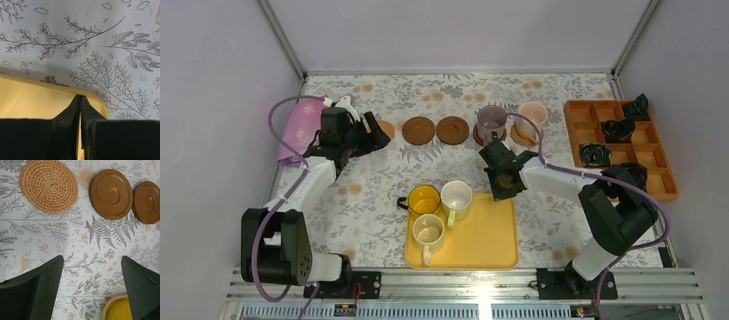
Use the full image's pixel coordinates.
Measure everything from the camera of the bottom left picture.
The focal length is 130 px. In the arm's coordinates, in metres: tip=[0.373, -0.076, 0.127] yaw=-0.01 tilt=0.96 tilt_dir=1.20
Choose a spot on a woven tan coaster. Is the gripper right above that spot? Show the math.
Woven tan coaster: at (49, 185)
Spot straight below the gripper: (66, 251)
Error right in the image ≈ -0.033 m
Error up in the image ≈ 0.120 m
Image right, in the arm's axes = (cos(yaw), sin(yaw)) = (cos(-0.01), sin(-0.01)) = (1.000, -0.010)
Image up, in the arm's axes = (-sin(yaw), cos(yaw)) = (0.010, 1.000)
Move = error right * image right + error up * image up = -0.033 * (1.000, -0.010) + 0.120 * (0.010, 1.000) = (-0.032, 0.120) m
New position = tip + move = (0.373, -0.076) + (-0.032, 0.120) = (0.341, 0.044) m
Length of the move = sqrt((-0.032)^2 + 0.120^2) = 0.124 m
Lined up (within 0.02 m)? 0.124 >= 0.02, so no
